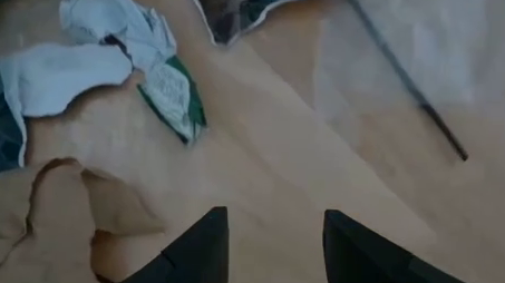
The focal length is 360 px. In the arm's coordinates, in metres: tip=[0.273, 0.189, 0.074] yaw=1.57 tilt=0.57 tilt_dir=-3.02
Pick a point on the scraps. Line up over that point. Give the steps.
Scraps: at (47, 72)
Going straight down, the gripper lands at: (272, 231)
Error right in the picture ≈ -0.124 m
Error up in the picture ≈ 0.086 m
Picture right, in the arm's axes = (cos(yaw), sin(yaw)) = (cos(1.57), sin(1.57)) = (0.001, 1.000)
Picture up, in the arm's axes = (-sin(yaw), cos(yaw)) = (-1.000, 0.001)
Move = error right * picture right + error up * picture up = -0.124 * (0.001, 1.000) + 0.086 * (-1.000, 0.001) = (-0.086, -0.124) m
Target = tip + move = (0.273, 0.189) + (-0.086, -0.124) = (0.187, 0.065) m
Distance to move = sqrt((-0.086)^2 + (-0.124)^2) = 0.151 m
Lined up before the move (within 0.02 m)? 0.151 >= 0.02, so no
